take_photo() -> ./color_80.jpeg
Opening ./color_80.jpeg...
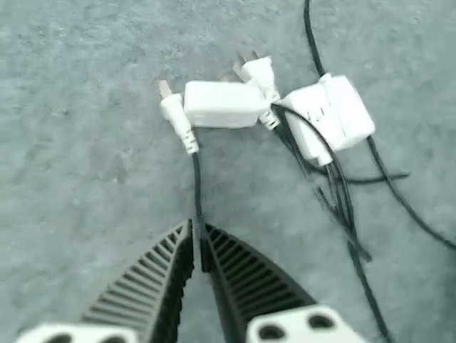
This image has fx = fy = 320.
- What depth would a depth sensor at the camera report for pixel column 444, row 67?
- 21.8 centimetres
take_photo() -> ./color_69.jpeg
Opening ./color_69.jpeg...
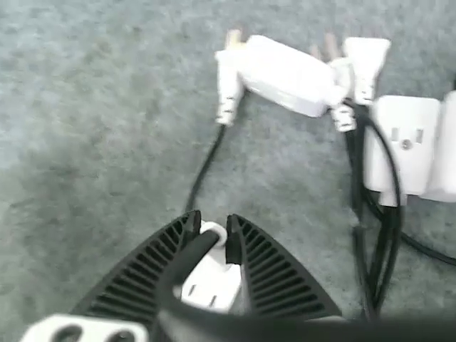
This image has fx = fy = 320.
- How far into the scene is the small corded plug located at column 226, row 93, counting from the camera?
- 18.5 centimetres
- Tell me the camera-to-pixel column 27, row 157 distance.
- 20.5 centimetres
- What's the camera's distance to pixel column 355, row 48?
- 18.2 centimetres
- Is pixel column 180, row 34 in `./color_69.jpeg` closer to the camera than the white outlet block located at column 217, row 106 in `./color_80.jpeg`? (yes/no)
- No
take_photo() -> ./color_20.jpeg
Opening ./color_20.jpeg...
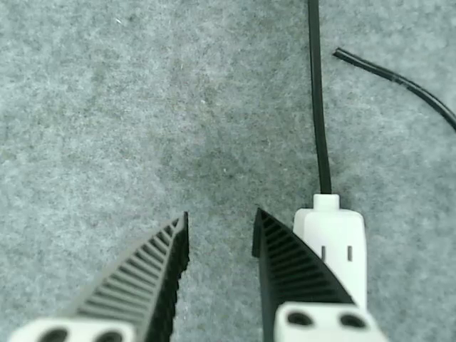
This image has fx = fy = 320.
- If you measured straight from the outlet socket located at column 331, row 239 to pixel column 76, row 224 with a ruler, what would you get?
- 12.3 centimetres
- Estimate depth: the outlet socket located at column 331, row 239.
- 13.6 centimetres
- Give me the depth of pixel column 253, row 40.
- 15.6 centimetres
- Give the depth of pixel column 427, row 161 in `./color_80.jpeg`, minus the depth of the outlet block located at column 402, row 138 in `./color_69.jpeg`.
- 4.5 centimetres
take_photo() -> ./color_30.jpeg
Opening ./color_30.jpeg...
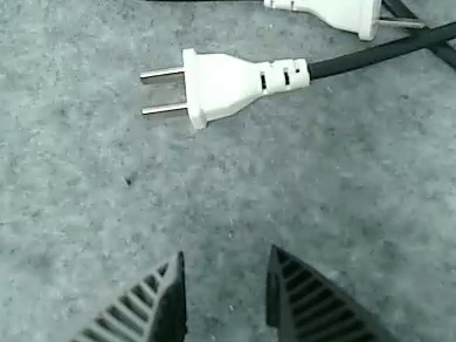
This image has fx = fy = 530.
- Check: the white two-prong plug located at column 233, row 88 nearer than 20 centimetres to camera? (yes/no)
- Yes
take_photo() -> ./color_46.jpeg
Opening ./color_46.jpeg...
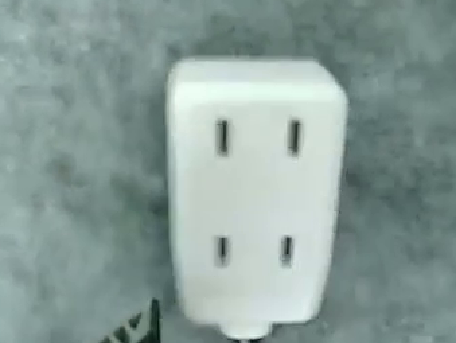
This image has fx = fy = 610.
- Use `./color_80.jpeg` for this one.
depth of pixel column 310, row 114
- 19.0 centimetres
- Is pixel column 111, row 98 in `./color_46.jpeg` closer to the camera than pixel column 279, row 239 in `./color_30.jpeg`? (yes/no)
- Yes
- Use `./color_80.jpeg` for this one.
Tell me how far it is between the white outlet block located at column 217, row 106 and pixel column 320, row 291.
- 12.5 centimetres
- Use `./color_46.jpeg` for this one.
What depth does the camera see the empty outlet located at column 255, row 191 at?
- 10.3 centimetres
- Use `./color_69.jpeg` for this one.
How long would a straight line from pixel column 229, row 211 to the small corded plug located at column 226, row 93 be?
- 6.8 centimetres
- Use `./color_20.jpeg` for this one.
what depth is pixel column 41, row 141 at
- 16.0 centimetres
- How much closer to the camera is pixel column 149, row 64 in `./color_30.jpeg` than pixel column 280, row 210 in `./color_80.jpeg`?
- 5.0 centimetres
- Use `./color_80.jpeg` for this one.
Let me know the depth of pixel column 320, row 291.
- 19.6 centimetres
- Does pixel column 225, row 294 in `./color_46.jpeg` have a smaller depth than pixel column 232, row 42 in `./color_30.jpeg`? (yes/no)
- Yes
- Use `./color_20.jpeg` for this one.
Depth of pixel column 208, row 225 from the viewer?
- 16.5 centimetres
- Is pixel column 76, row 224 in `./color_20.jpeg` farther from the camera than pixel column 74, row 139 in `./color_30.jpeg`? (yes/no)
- Yes
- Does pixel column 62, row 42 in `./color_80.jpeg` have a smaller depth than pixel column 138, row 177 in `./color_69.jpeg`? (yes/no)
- Yes
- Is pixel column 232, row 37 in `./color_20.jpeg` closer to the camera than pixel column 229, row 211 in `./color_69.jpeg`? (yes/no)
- Yes
